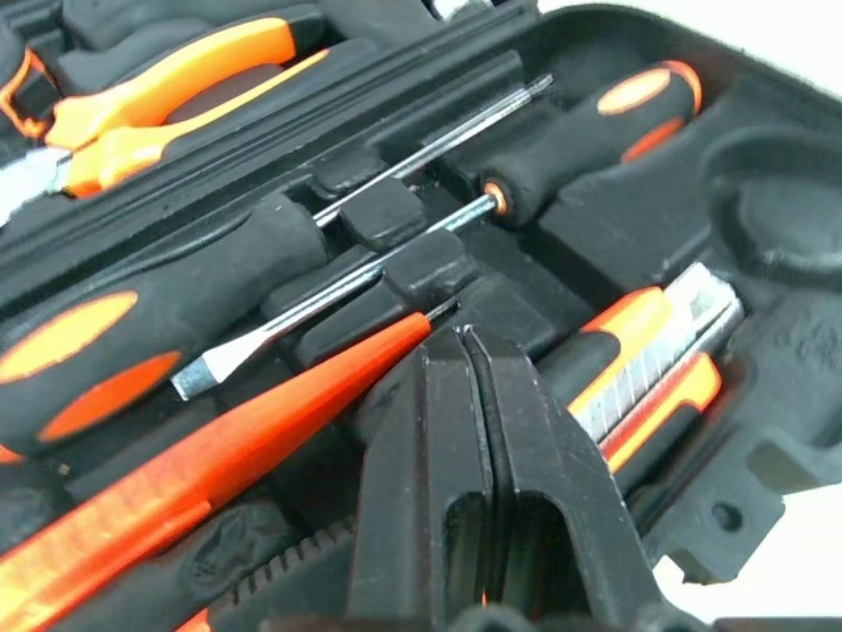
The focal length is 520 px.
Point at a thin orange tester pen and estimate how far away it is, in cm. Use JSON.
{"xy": [199, 475], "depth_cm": 9.8}
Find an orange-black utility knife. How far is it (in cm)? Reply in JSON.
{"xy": [645, 370], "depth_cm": 10.7}
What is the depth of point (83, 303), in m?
0.118
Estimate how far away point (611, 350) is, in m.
0.103
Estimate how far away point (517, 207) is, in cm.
13.9
